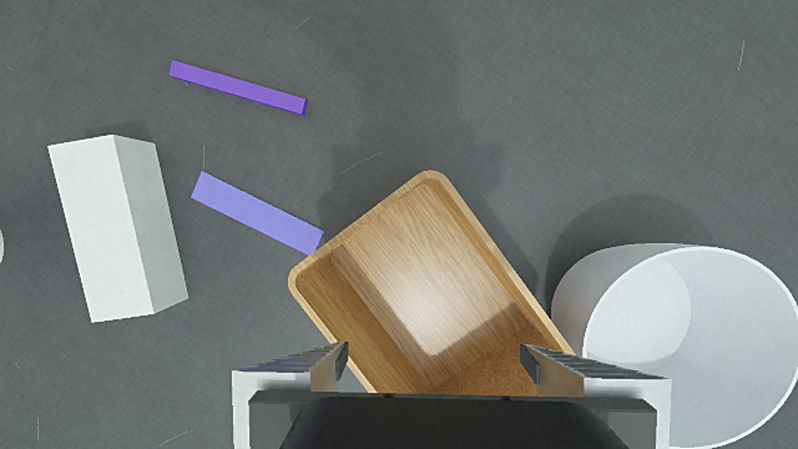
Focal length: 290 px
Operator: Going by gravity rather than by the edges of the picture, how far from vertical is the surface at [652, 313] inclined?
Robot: 90°
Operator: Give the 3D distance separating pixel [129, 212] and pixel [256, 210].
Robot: 10 cm
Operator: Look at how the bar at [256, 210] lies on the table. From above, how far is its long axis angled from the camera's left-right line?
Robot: 26°
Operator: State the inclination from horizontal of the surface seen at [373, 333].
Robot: 90°
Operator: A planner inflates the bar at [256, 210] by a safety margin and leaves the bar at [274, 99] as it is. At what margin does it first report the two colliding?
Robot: 8 cm
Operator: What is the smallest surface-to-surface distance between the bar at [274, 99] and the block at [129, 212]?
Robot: 6 cm
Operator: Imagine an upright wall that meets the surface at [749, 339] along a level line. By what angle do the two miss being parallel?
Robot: 7°
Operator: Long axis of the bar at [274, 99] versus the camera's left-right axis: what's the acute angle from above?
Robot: 16°
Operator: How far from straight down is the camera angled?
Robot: 6°
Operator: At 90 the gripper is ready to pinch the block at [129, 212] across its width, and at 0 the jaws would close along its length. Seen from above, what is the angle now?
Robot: 82°
